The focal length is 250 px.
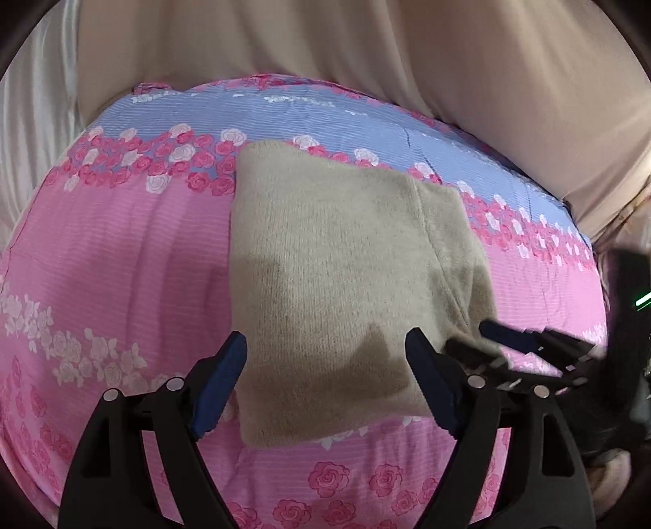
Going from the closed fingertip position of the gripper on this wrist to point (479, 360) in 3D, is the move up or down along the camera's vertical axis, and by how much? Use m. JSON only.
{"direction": "down", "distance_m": 0.034}

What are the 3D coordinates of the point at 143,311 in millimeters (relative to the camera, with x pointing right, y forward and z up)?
(-150, 166, -36)

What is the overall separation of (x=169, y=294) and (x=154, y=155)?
7.14 inches

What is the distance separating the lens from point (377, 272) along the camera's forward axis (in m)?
0.189

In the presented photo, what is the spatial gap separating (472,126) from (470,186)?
0.743 feet

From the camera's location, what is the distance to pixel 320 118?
316 mm

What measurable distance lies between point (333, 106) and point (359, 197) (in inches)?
8.94

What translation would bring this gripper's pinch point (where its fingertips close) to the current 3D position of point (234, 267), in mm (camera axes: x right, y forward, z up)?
(-65, 42, 36)

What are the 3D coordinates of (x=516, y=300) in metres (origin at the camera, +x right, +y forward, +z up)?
(0.270, 0.273, -0.044)

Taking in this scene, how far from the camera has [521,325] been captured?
25.6 cm

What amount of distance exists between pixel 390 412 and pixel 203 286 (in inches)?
6.84

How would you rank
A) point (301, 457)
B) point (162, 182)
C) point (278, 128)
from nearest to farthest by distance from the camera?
point (301, 457), point (162, 182), point (278, 128)

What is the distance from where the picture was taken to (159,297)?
0.174 m

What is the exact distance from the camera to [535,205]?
411 millimetres

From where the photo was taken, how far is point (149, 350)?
156 millimetres

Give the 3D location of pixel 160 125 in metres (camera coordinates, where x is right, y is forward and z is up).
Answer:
(-0.224, 0.245, 0.195)

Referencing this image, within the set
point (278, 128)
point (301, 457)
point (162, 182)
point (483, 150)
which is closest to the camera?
point (301, 457)

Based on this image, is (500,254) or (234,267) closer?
(234,267)

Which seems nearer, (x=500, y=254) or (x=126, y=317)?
(x=126, y=317)

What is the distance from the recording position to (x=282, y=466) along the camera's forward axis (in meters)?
0.142

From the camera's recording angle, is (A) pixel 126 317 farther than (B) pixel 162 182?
No

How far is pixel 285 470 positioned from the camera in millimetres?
140

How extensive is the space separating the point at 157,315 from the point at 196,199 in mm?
120

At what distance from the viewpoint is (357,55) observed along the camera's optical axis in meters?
0.344

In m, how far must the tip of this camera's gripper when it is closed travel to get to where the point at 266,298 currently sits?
0.050

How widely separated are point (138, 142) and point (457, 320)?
1.364ft

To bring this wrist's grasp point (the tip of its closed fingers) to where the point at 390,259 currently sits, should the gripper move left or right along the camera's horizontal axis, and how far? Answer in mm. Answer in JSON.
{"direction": "right", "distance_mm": 54}
